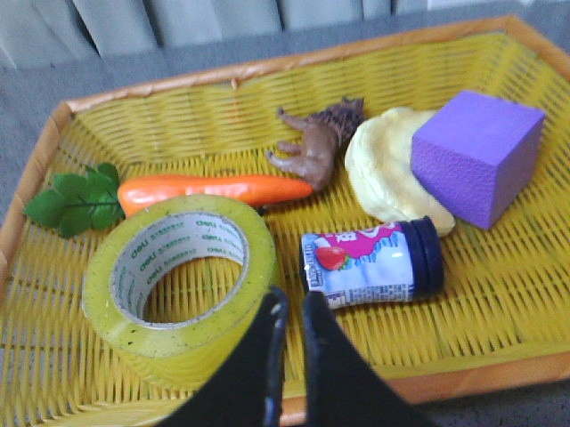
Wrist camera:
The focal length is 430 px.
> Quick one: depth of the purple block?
26.7 cm
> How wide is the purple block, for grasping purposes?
8.0 cm
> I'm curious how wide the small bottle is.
4.2 cm
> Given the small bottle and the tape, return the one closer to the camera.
The small bottle
